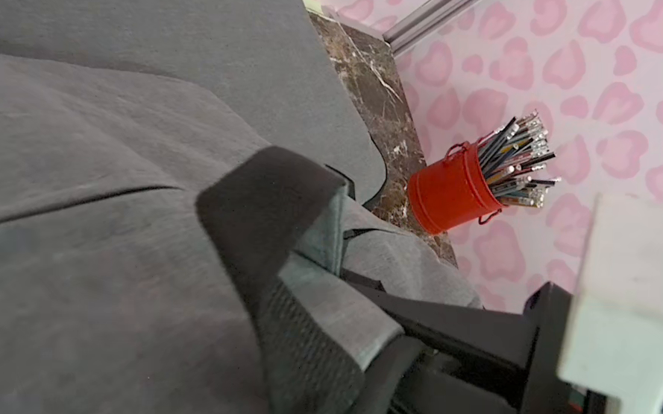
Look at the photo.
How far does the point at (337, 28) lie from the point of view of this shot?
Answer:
Its depth is about 28.0 inches.
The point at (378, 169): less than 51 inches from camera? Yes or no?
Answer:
Yes
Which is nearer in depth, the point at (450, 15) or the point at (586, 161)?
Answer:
It's the point at (586, 161).
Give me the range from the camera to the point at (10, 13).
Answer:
It's about 13.8 inches away.
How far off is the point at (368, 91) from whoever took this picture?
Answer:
28.1 inches.
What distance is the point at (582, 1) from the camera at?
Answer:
Somewhere near 26.6 inches.
